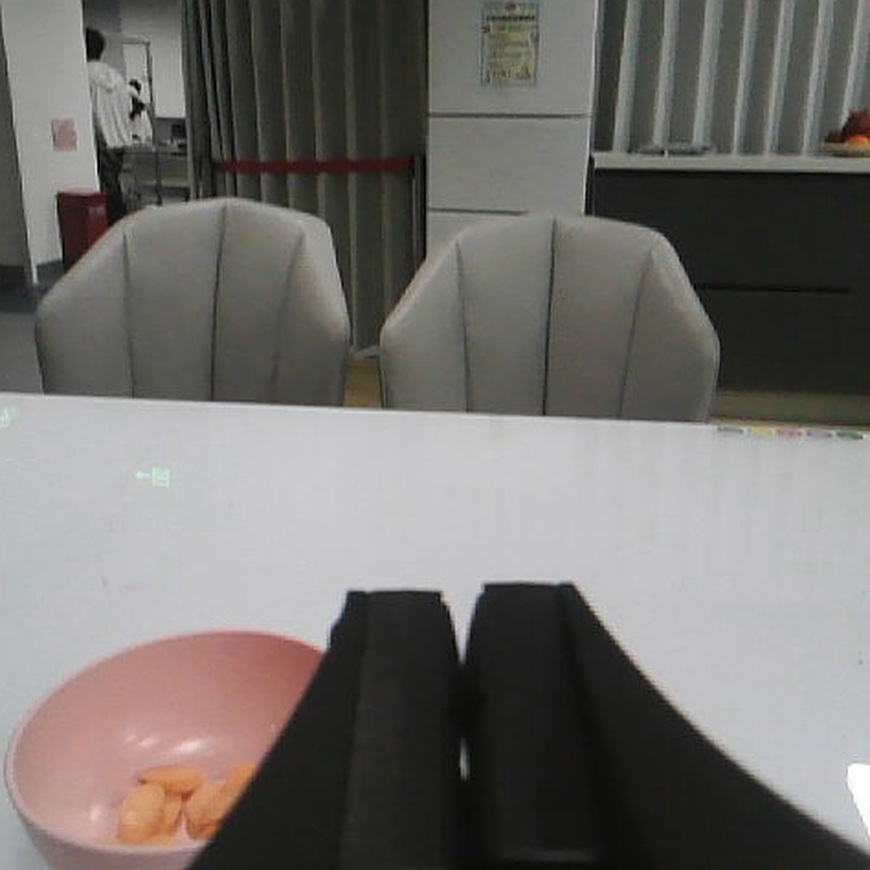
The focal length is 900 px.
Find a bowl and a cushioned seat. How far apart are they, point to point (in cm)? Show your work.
Bowl: at (208, 700), depth ≈ 41.4 cm
Cushioned seat: at (208, 300), depth ≈ 144.2 cm
Difference across the image ≈ 40.4 cm
Depth difference = 144.2 - 41.4 = 102.8 cm
Total distance = sqrt(difference across the image^2 + depth difference^2) = sqrt(40.4^2 + 102.8^2) = 110.5 cm
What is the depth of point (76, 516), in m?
0.681
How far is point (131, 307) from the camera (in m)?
1.414
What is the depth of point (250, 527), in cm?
66.9
